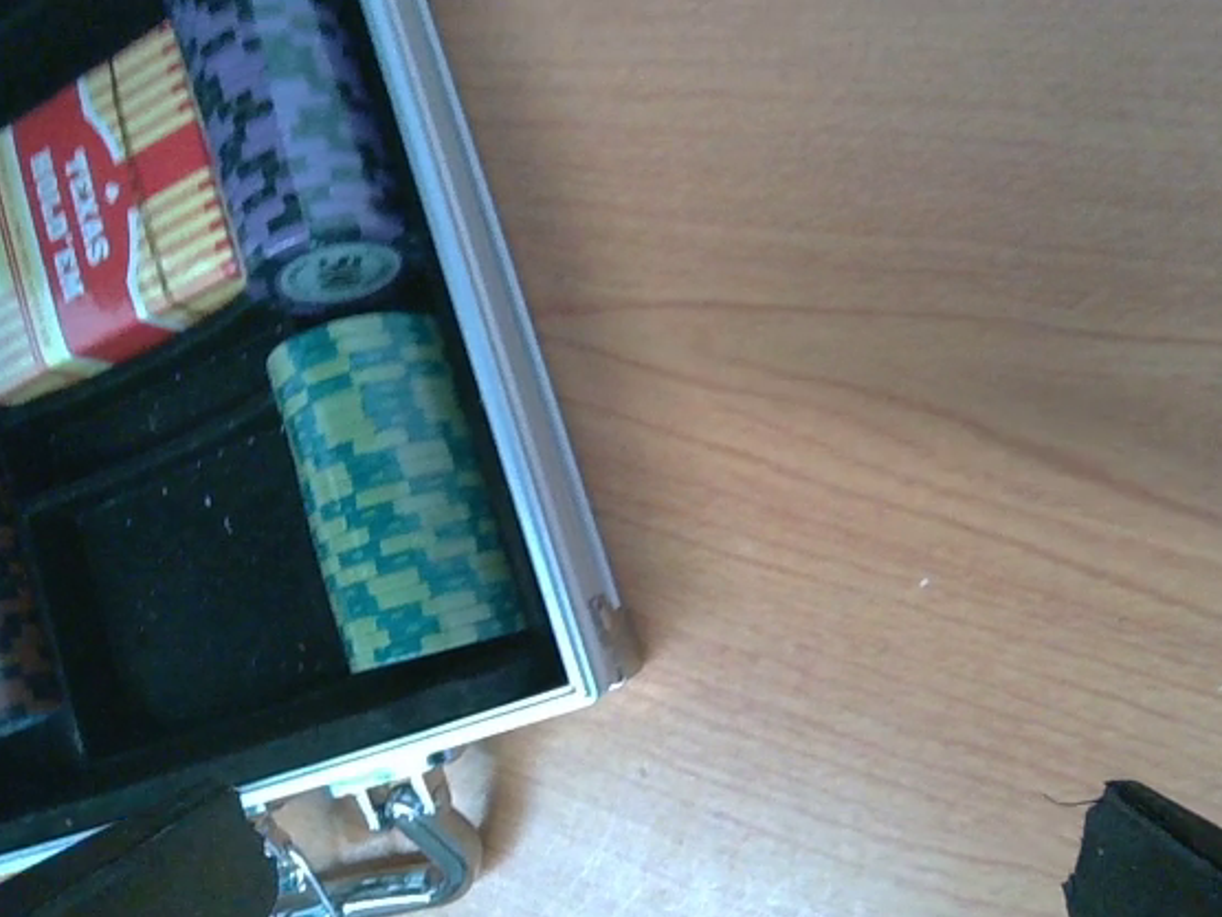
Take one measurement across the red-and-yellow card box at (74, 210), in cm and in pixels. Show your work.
True size ≈ 6.6 cm
Endpoints: (44, 106), (119, 361)
Size in pixels = √((119 - 44)² + (361 - 106)²) = 266 px
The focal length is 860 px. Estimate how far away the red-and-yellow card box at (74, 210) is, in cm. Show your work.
Distance = focal length × true size / size in pixels = 860 × 6.6 / 266 = 21.3 cm
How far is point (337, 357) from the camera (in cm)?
16.9
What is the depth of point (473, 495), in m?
0.176
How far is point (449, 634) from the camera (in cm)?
16.6
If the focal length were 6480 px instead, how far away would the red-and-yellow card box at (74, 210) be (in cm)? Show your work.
Distance = focal length × true size / size in pixels = 6480 × 6.6 / 266 = 160.8 cm
